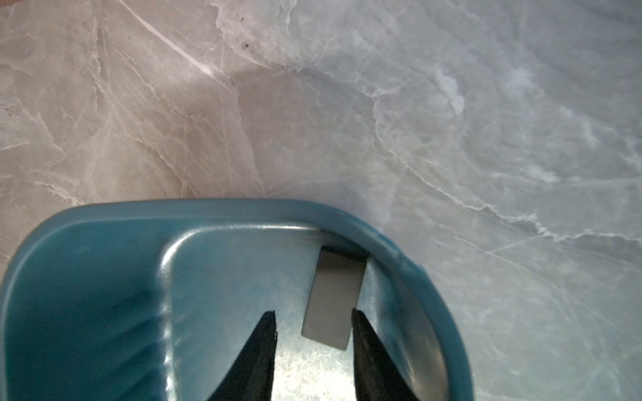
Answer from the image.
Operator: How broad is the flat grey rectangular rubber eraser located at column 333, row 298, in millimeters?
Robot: Something like 24 mm.
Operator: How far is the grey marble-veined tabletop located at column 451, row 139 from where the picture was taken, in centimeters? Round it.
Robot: Estimated at 11 cm.
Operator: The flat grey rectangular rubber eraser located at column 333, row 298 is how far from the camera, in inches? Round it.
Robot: The camera is 4 in from the flat grey rectangular rubber eraser located at column 333, row 298.
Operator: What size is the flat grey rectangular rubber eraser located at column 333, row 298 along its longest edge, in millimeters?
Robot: around 45 mm
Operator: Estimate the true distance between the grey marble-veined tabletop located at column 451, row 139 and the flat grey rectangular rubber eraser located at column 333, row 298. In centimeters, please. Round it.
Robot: Somewhere around 10 cm.
